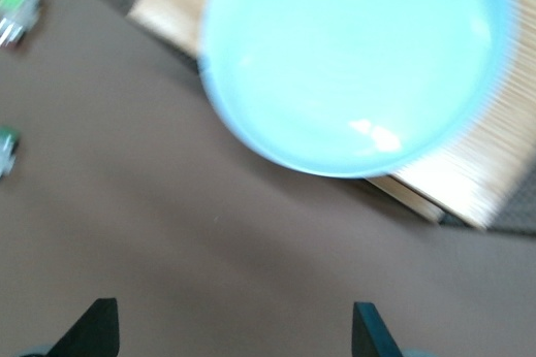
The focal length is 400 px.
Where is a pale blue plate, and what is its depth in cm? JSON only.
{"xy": [358, 32], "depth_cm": 25.8}
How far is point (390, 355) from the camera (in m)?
0.114
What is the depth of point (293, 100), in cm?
26.4
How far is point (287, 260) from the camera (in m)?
0.418
